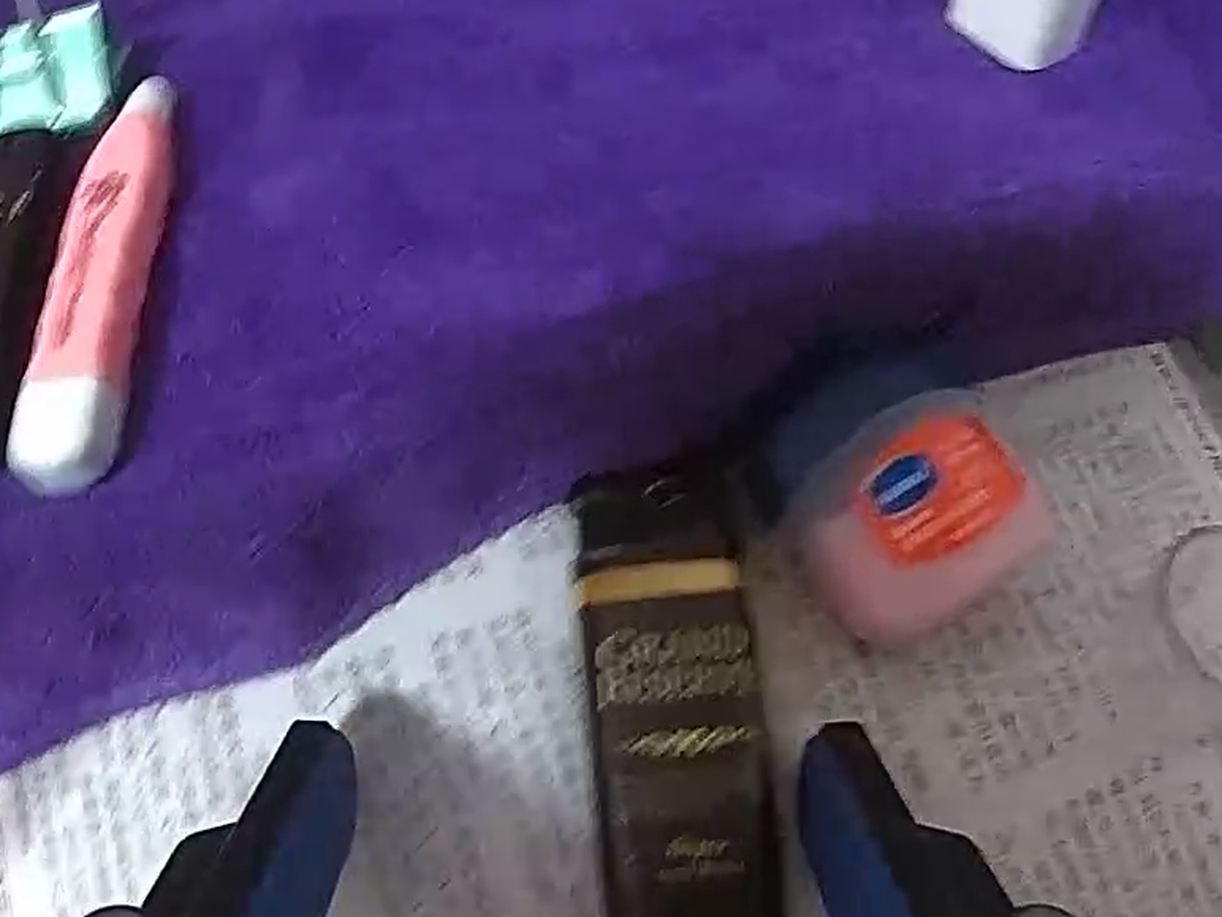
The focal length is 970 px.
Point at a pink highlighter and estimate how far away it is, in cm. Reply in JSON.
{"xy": [67, 428], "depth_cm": 13.1}
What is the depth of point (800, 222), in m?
0.160
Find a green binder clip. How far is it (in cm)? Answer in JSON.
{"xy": [40, 70], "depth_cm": 17.0}
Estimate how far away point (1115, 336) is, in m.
0.148
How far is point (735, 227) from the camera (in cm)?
15.9
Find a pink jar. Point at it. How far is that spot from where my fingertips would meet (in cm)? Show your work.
Where the fingertips would meet: at (574, 749), depth ≈ 13.1 cm
Pink jar: at (903, 506), depth ≈ 12.1 cm
Ahead = object depth − fingertip depth = 12.1 − 13.1 = -1.0 cm
Right of the fingertips ≈ 4.3 cm
Down from the fingertips ≈ -3.4 cm
Straight-line distance = √(ahead² + right² + down²) = √((-1.0)² + 4.3² + (-3.4)²) = 5.6 cm
